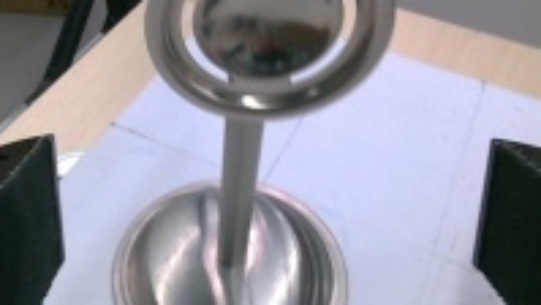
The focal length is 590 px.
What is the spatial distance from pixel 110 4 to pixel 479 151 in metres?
1.19

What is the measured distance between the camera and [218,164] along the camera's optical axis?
0.43m

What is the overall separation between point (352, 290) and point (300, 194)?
3.10 inches

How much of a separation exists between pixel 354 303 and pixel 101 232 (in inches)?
6.64

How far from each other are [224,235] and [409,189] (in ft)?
0.53

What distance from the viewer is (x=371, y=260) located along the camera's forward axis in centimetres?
39.4

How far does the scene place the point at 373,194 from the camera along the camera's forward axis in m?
0.43

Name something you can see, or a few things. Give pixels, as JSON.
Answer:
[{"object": "ring", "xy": [275, 17]}]

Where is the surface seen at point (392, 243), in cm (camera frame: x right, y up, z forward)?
(8.0, -6.1, 40.5)

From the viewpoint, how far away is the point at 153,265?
36.7 centimetres

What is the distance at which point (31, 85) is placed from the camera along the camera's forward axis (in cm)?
136.7

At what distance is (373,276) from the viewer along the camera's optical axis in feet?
1.27

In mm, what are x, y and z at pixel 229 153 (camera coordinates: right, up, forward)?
(-21, -1, 289)

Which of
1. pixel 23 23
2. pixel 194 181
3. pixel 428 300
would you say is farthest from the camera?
pixel 23 23

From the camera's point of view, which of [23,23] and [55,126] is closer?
[55,126]

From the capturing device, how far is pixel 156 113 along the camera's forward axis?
465 mm

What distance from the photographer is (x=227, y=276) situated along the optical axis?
365 mm

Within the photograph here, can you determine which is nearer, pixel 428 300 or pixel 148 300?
pixel 148 300
